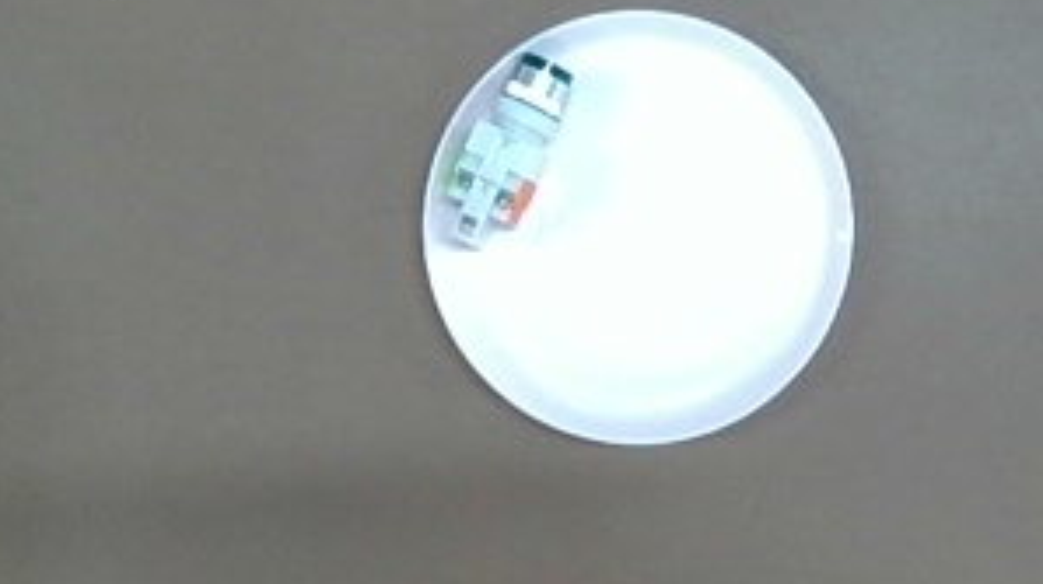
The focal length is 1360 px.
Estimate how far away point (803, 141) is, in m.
0.58
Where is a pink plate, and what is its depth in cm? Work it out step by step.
Location: (691, 295)
Edges: (421, 229), (855, 229)
Size in pixels = 855 - 421 = 434 px
Actual size ≈ 18.7 cm
Depth = focal length * actual size / size in pixels = 1360 * 18.7 / 434 = 58.6 cm
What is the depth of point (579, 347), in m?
0.60
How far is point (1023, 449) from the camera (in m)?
0.61
